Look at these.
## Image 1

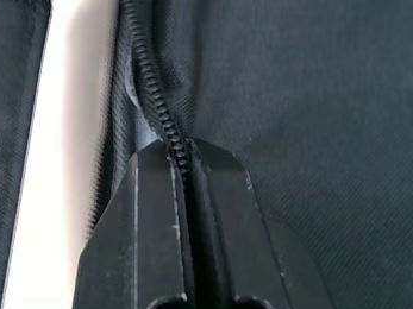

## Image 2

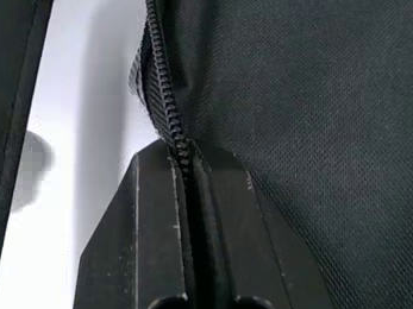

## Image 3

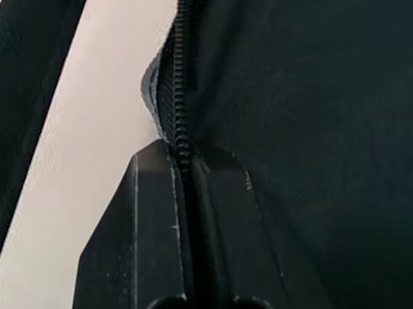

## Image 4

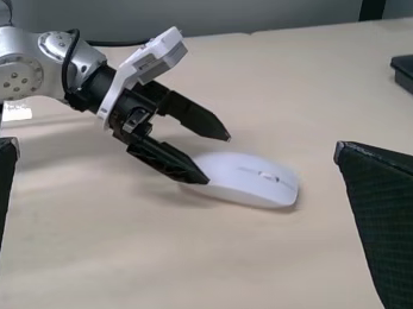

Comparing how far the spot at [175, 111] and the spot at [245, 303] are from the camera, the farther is the spot at [175, 111].
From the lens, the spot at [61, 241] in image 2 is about 5 inches away.
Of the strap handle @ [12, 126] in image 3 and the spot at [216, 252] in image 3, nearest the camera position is the spot at [216, 252] in image 3.
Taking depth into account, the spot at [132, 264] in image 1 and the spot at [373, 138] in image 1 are 3 inches apart.
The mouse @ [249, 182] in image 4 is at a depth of 17 inches.
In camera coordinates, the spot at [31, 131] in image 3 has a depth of 4 inches.
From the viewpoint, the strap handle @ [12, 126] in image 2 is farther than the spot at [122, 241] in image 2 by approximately 1 inch.
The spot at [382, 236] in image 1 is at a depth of 4 inches.
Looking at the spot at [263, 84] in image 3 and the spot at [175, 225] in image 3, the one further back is the spot at [263, 84] in image 3.
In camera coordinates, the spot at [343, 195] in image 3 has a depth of 4 inches.
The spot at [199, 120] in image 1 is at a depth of 4 inches.
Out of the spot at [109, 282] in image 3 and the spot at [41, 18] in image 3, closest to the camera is the spot at [109, 282] in image 3.
